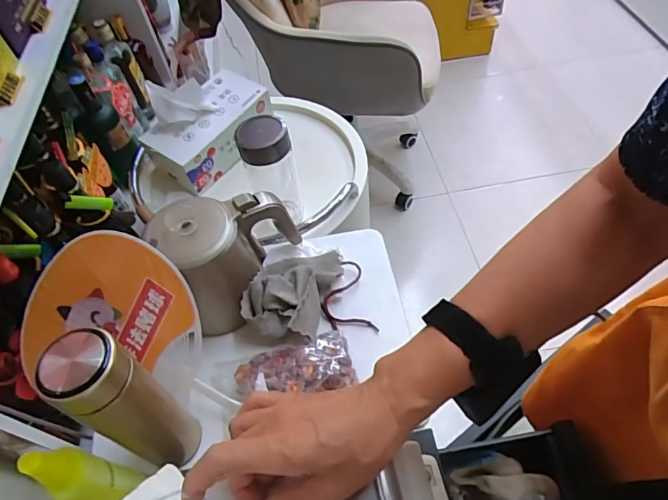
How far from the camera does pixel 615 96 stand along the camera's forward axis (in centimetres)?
172.5

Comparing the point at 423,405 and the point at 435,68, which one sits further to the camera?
the point at 435,68

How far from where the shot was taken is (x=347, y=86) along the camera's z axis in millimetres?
1138

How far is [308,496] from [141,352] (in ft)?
0.998

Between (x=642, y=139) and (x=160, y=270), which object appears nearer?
(x=642, y=139)

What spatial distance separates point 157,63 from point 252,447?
3.730ft

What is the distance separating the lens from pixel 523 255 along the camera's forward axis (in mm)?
308

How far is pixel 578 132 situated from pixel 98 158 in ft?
5.298

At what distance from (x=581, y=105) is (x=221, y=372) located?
68.87 inches

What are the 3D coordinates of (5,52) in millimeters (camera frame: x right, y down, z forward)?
(-435, -262, 606)

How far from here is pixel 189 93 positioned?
31.64 inches

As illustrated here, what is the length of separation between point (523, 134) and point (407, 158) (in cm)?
46.9

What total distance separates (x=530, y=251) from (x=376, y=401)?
144mm

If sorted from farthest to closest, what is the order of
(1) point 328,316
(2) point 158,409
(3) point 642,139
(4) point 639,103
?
1. (4) point 639,103
2. (1) point 328,316
3. (2) point 158,409
4. (3) point 642,139

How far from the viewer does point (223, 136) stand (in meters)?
0.820

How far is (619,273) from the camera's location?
0.969 ft

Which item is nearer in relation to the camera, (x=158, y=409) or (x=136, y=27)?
(x=158, y=409)

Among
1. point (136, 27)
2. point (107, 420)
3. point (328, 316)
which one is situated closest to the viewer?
point (107, 420)

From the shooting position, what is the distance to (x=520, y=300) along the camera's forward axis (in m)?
0.301

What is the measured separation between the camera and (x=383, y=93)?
3.786 feet

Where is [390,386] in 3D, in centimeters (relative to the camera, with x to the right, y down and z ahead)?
(3.8, 9.1, 30.7)

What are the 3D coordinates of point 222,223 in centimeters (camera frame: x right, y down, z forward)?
(-13.2, -3.1, 54.2)

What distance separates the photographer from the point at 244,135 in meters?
0.651
